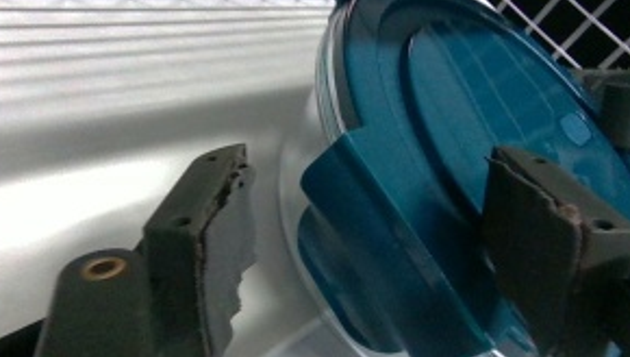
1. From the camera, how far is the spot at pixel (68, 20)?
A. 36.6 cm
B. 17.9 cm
B
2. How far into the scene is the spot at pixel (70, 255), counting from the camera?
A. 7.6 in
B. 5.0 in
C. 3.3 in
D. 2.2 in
B
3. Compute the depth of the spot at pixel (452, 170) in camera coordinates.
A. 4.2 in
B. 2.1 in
A
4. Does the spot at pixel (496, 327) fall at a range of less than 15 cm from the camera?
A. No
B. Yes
B
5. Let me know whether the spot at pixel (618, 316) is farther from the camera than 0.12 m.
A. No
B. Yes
A
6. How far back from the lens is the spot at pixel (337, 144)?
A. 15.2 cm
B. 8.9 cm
B
